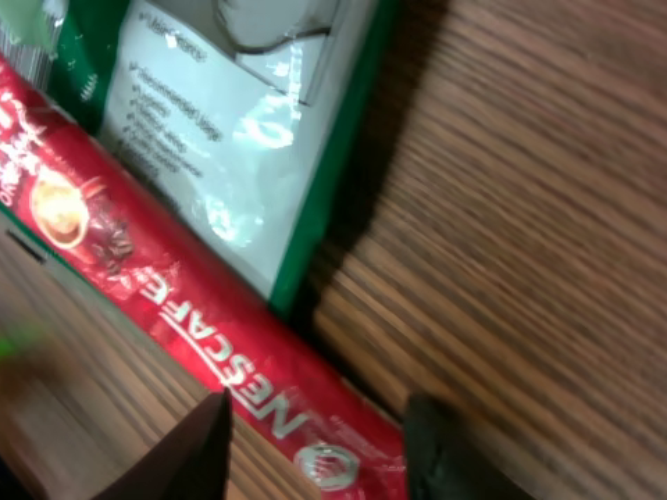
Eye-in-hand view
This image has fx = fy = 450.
Relative to the camera, the surface at (303, 384) sits at a depth of 9.2 cm.
The depth of the surface at (79, 256) is 10.6 cm.
Depth comparison of the surface at (330, 167) and the surface at (127, 311): the farther is the surface at (127, 311).
The camera's distance to the surface at (34, 125) comes out to 10.4 cm.
A string stretched from the surface at (79, 256) to the surface at (303, 384) would measure 6.2 cm.
